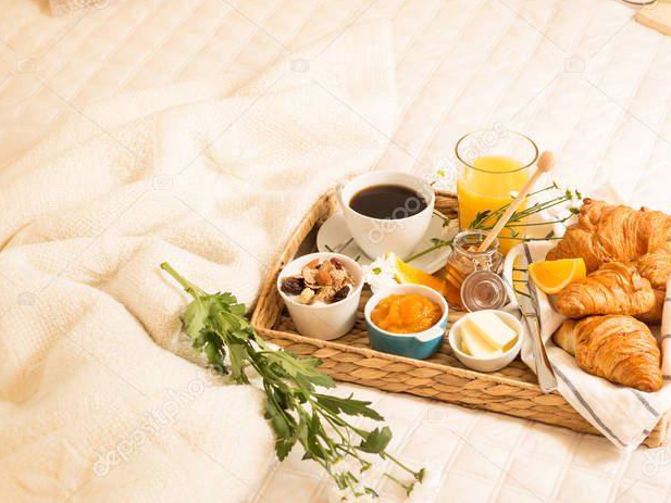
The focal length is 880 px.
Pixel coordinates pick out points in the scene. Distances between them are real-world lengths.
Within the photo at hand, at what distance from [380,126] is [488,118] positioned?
0.20 m

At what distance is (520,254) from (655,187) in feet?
1.06

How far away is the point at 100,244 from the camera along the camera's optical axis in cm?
123

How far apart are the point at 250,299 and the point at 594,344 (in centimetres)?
45

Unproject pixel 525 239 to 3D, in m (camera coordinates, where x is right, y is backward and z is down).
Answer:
(0.26, -1.21, -0.02)

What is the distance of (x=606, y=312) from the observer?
1038 mm

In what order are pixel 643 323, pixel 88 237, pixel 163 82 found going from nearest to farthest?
1. pixel 643 323
2. pixel 88 237
3. pixel 163 82

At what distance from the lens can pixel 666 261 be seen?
108 centimetres

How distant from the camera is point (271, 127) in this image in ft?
4.72

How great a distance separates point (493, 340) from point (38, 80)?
3.65 feet

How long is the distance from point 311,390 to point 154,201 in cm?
44

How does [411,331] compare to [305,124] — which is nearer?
[411,331]

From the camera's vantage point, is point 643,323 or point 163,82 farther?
point 163,82

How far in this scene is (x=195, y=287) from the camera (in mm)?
1111

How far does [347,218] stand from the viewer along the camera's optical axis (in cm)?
123

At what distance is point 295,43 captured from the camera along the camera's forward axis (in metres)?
1.76

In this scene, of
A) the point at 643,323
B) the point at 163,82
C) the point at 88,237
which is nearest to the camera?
the point at 643,323

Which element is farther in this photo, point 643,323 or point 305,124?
point 305,124

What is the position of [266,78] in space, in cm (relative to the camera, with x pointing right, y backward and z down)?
(-12, -152, -30)

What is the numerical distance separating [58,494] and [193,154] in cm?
61

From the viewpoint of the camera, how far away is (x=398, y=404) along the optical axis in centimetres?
109

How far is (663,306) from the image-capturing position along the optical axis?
105 centimetres

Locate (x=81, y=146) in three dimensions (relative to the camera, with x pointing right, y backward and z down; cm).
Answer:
(-39, -139, -16)
